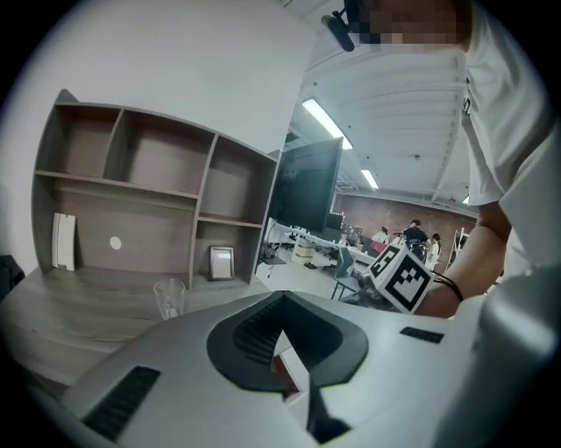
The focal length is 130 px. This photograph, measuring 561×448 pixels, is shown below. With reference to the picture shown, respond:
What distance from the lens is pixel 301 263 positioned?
3.041 meters

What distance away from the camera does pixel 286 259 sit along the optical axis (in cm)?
322.8

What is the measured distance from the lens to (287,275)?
2.387 metres

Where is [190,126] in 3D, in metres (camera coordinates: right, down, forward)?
(-0.277, -0.304, 0.303)

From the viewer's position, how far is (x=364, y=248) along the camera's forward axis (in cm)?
192.4

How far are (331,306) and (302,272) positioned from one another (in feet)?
9.122

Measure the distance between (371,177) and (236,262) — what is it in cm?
362.5

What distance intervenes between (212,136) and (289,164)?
853mm

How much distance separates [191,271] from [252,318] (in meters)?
0.448

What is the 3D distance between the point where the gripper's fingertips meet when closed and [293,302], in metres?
0.020

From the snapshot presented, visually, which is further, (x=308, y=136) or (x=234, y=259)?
(x=308, y=136)

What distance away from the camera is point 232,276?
56.5 centimetres

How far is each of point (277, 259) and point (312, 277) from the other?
1.533 m

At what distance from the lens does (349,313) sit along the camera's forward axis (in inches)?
2.50

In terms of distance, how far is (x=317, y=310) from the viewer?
0.240 ft

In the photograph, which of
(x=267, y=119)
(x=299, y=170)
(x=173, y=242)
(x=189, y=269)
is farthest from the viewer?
(x=299, y=170)

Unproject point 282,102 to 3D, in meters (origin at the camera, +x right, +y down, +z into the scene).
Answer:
(0.012, -0.687, 0.582)

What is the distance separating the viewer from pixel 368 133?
6.162ft

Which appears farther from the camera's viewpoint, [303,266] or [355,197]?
[355,197]

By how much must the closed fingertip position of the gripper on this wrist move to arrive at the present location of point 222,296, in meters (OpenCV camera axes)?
(-0.227, 0.216, 0.325)

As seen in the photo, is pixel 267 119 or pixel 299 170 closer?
pixel 267 119

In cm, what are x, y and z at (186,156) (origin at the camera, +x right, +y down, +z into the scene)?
(-35.7, -26.0, 40.3)

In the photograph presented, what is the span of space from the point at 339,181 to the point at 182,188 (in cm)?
478.8

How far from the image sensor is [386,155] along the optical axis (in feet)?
7.420

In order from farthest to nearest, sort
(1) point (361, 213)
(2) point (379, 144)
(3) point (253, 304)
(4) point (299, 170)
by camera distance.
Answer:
(1) point (361, 213)
(2) point (379, 144)
(4) point (299, 170)
(3) point (253, 304)

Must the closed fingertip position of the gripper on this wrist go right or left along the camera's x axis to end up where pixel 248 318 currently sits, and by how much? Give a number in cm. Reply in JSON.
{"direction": "left", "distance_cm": 2.7}

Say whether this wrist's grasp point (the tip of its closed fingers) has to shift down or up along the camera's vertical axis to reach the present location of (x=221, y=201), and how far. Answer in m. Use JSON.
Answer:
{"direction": "up", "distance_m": 0.153}
